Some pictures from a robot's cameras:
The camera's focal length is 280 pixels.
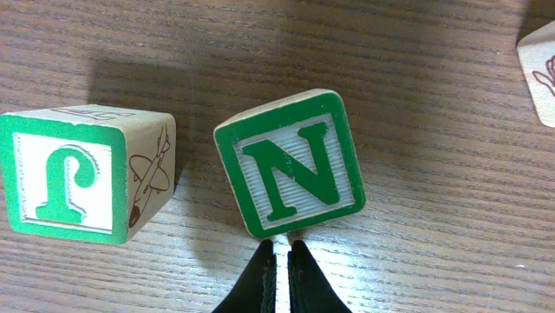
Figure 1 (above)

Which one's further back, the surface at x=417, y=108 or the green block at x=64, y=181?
The surface at x=417, y=108
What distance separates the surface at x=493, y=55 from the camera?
About 87 millimetres
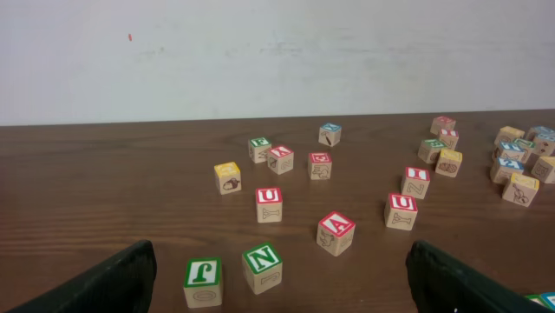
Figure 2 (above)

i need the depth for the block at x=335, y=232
About 296 millimetres
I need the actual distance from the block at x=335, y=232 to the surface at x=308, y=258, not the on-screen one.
About 42 millimetres
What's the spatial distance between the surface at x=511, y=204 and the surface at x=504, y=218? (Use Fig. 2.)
About 39 millimetres
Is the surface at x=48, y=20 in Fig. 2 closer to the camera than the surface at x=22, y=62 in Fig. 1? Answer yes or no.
No
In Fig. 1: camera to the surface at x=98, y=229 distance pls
About 70 millimetres
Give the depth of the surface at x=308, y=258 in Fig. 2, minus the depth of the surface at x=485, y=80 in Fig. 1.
215 millimetres
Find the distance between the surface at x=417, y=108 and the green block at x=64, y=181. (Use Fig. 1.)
About 102 millimetres
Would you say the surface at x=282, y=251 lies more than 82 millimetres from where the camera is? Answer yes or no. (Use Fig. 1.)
Yes
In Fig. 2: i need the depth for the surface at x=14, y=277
About 281 millimetres
